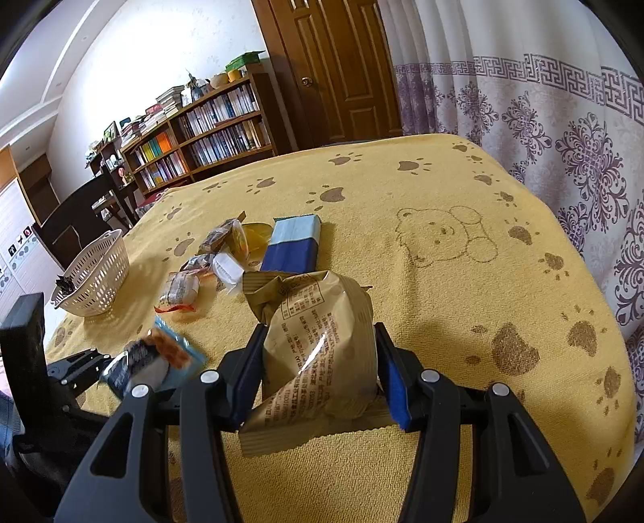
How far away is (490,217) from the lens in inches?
9.09

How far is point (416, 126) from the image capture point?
1.107m

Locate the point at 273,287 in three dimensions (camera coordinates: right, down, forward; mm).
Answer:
(-23, 11, 121)

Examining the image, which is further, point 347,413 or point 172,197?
point 172,197

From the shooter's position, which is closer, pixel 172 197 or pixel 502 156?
pixel 502 156

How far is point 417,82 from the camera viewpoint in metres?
0.910

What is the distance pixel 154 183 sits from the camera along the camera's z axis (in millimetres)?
1947

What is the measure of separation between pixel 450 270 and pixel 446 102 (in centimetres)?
91.4

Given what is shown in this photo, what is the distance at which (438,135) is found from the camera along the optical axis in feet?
1.429

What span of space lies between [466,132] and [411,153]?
0.482 m

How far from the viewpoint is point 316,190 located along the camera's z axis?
366mm

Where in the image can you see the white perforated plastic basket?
[97,278]

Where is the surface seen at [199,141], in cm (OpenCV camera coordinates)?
(-94.8, -97.1, 159.5)

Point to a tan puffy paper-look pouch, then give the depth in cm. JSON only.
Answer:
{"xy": [322, 342], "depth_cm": 9.0}

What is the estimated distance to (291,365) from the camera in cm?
9.3

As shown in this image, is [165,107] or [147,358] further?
[165,107]

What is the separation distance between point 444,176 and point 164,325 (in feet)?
1.319

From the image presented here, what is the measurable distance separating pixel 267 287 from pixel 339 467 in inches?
4.57

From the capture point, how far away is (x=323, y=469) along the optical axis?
4.38 inches
